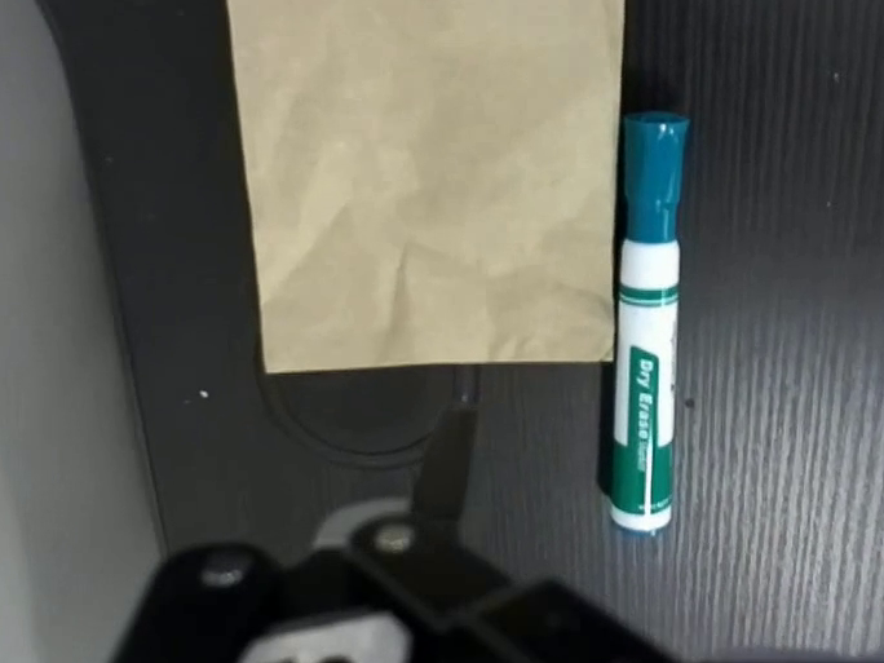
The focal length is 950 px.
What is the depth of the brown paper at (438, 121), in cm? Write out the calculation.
Actual size ≈ 10.7 cm
Edges: (241, 121), (617, 121)
Size in pixels = 617 - 241 = 376 px
Distance from the camera = focal length · actual size / size in pixels = 950 · 10.7 / 376 = 27.0 cm
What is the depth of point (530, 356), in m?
0.295
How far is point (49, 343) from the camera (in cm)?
46.8
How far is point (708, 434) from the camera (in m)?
0.314
